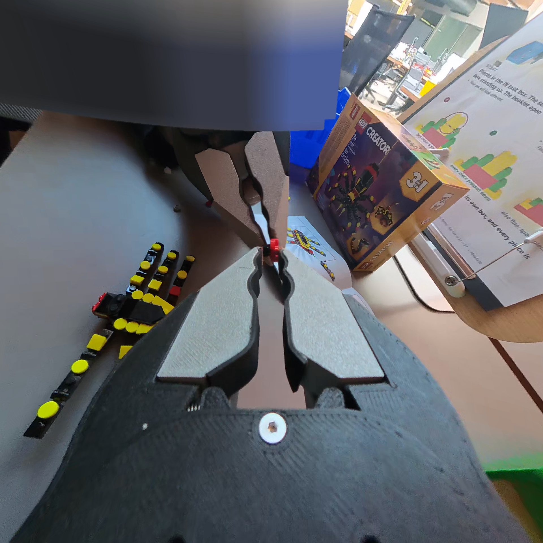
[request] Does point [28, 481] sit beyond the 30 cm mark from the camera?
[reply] No.
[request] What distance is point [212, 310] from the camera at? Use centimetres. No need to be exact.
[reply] 9 cm.
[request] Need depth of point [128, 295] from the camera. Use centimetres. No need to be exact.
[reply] That's 18 cm.
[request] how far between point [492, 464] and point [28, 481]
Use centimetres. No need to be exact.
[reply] My estimate is 36 cm.
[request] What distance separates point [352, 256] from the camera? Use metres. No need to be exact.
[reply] 0.31 m or so.
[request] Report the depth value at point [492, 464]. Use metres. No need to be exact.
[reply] Around 0.22 m.
